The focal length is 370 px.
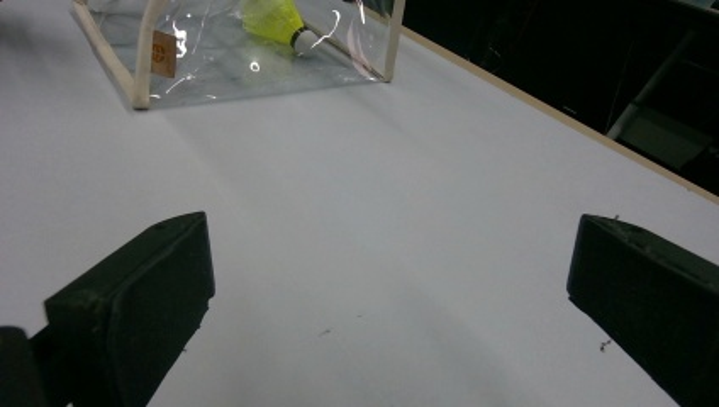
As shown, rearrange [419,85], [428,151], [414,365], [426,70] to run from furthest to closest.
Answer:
1. [426,70]
2. [419,85]
3. [428,151]
4. [414,365]

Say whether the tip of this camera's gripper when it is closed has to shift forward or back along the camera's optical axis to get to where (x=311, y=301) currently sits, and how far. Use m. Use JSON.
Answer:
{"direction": "forward", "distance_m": 0.067}

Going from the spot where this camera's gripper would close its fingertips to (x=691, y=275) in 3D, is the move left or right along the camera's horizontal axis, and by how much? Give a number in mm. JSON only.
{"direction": "right", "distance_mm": 48}

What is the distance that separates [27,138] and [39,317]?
13.6 cm

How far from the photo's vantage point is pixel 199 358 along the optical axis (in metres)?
0.148

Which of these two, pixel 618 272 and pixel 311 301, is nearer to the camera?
pixel 618 272

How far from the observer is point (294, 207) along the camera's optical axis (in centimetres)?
22.6

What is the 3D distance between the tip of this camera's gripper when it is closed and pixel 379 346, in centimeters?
8.2

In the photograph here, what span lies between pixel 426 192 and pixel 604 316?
18.9 centimetres

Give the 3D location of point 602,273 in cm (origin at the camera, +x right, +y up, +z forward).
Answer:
(5.3, -1.6, 8.0)

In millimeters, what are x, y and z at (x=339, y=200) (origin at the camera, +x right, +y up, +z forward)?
(-12, 1, 239)

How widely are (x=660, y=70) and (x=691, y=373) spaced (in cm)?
165.9

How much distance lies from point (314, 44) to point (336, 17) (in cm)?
13.0

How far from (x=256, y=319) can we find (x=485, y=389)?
0.352ft

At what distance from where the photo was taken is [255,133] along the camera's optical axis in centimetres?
27.7

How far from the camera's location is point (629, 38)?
1423mm

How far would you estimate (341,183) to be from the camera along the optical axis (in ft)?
0.829

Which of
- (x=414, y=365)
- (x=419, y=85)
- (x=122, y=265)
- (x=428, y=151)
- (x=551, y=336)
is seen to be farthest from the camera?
(x=419, y=85)

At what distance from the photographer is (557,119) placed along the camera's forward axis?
1.362ft

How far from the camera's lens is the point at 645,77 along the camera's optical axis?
1409 millimetres

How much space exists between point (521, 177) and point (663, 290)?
0.842 feet

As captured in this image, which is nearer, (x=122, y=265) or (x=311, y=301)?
(x=122, y=265)

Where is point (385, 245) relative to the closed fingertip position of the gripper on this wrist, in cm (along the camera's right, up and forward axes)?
(0.7, -1.8, 10.6)

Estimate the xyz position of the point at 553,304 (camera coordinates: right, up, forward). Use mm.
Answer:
(112, -58, 210)

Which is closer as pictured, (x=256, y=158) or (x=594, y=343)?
(x=594, y=343)

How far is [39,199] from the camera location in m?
0.191

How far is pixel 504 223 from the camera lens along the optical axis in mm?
258
